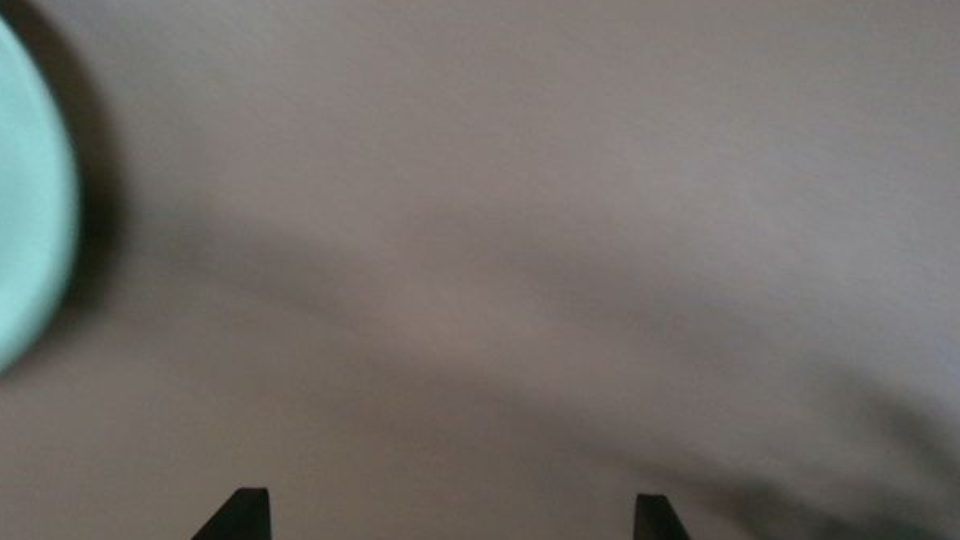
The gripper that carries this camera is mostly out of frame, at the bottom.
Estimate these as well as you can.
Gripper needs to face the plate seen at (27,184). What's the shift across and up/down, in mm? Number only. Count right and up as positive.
-182, 99
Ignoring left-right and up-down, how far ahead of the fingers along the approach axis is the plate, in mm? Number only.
98
